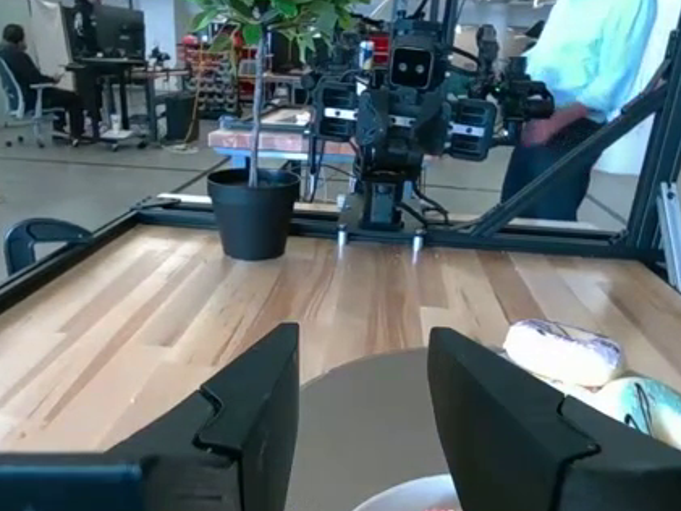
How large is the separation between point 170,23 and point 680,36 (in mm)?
4864

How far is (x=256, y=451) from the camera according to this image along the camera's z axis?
63mm

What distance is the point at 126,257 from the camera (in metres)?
0.687

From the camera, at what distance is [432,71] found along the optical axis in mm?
560

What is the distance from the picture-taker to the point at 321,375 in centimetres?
44.2

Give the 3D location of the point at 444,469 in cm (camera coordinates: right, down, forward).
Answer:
(6.8, 14.2, 34.4)

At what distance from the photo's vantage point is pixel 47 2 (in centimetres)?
436.5

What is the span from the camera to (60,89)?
451.8 cm

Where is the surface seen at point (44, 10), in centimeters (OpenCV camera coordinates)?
(-251.1, -207.6, 436.4)

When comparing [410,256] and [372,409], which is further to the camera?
[410,256]

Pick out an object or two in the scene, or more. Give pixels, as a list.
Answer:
- person (599, 39)

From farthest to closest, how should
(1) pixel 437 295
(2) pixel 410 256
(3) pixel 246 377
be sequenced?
1. (2) pixel 410 256
2. (1) pixel 437 295
3. (3) pixel 246 377

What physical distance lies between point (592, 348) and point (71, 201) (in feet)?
11.892

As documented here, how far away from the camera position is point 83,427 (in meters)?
0.370

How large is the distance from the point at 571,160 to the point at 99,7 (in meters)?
4.936

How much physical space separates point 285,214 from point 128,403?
0.351 metres

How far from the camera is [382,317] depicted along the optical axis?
1.808 feet

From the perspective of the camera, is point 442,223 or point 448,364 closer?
point 448,364
